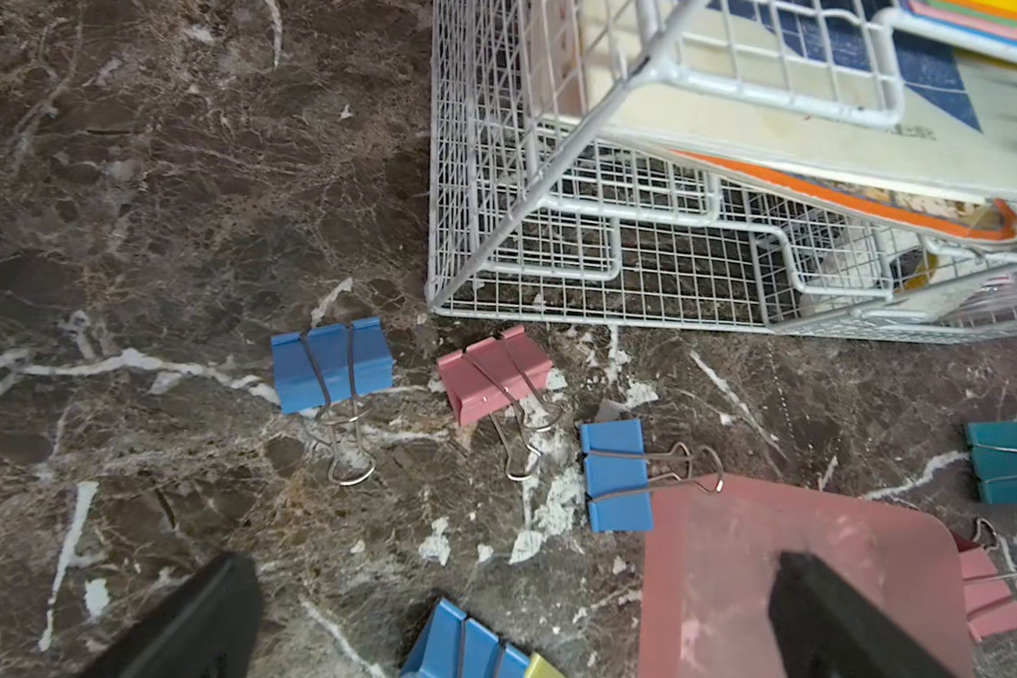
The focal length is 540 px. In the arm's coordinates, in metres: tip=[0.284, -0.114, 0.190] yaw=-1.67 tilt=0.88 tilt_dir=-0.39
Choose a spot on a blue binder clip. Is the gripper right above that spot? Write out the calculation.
Blue binder clip: at (464, 667)
Going straight down, the gripper lands at: (390, 525)
Offset right in the picture ≈ 0.034 m
Offset up in the picture ≈ -0.053 m
Picture right, in the arm's axes = (cos(yaw), sin(yaw)) = (cos(-1.67), sin(-1.67)) = (-0.099, -0.995)
Picture up, in the arm's axes = (-sin(yaw), cos(yaw)) = (0.995, -0.099)
Move = offset right × picture right + offset up × picture up = 0.034 × (-0.099, -0.995) + (-0.053) × (0.995, -0.099) = (-0.056, -0.029) m
New position = tip + move = (0.284, -0.114) + (-0.056, -0.029) = (0.228, -0.143) m
Length of the move = √((-0.056)² + (-0.029)²) = 0.063 m
Lined up (within 0.02 m)? 0.063 ≥ 0.02, so no
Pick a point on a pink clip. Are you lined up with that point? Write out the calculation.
Pink clip: at (508, 357)
Going straight down, the gripper lands at: (390, 525)
Offset right in the picture ≈ 0.051 m
Offset up in the picture ≈ 0.072 m
Picture right, in the arm's axes = (cos(yaw), sin(yaw)) = (cos(-1.67), sin(-1.67)) = (-0.099, -0.995)
Picture up, in the arm's axes = (-sin(yaw), cos(yaw)) = (0.995, -0.099)
Move = offset right × picture right + offset up × picture up = 0.051 × (-0.099, -0.995) + 0.072 × (0.995, -0.099) = (0.067, -0.058) m
New position = tip + move = (0.284, -0.114) + (0.067, -0.058) = (0.351, -0.172) m
Length of the move = √(0.067² + (-0.058)²) = 0.089 m
Lined up (within 0.02 m)? 0.089 ≥ 0.02, so no
